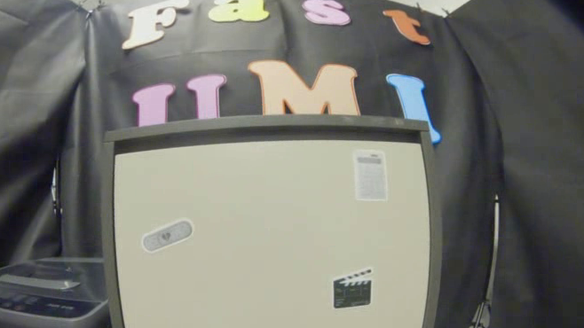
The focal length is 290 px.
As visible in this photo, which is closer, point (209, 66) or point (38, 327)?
point (38, 327)

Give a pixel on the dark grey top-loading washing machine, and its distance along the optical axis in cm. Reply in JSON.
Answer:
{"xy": [32, 322], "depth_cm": 16.3}

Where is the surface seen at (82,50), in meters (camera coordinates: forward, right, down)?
(0.617, -0.551, -0.429)

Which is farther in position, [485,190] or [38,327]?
[485,190]

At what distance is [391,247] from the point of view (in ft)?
0.756

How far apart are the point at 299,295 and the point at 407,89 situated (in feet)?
2.144

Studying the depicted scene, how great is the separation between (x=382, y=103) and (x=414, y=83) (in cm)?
13.6

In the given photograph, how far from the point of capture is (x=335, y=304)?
20.9 cm

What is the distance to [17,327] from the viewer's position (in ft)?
0.508

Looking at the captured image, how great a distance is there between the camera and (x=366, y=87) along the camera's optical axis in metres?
0.669

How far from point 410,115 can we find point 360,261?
0.550m

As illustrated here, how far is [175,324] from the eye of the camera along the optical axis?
0.607 feet

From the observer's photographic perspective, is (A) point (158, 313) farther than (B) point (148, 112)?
No

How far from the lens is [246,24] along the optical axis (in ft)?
2.212

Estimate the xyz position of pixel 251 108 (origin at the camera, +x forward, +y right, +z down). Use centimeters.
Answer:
(61.9, -8.2, -14.0)

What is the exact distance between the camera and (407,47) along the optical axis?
71.9cm

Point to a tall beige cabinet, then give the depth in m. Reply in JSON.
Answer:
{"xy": [272, 305], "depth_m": 0.202}

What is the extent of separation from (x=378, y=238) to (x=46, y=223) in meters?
0.740

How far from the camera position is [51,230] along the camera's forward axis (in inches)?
20.82
